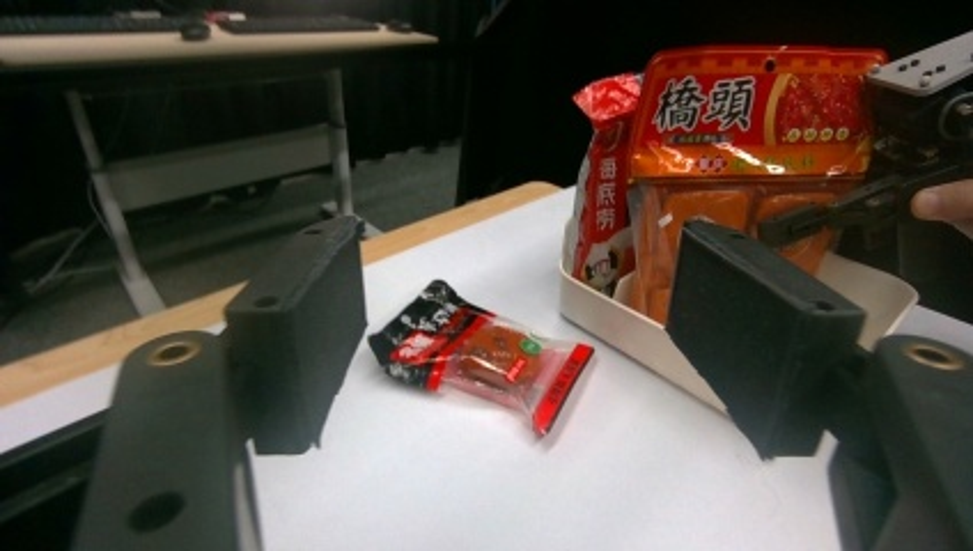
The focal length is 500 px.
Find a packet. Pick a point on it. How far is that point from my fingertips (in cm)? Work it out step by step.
Where the fingertips would meet: at (508, 254), depth ~ 10.8 cm
Packet: at (483, 350), depth ~ 37.8 cm
Ahead = object depth - fingertip depth = 37.8 - 10.8 = 27.0 cm
Right of the fingertips ~ -0.7 cm
Down from the fingertips ~ 6.1 cm
Total distance = sqrt(ahead**2 + right**2 + down**2) = sqrt(27.0**2 + (-0.7)**2 + 6.1**2) = 27.7 cm
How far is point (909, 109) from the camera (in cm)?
32.4
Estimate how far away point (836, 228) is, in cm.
33.8
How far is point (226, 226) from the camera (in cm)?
195.4
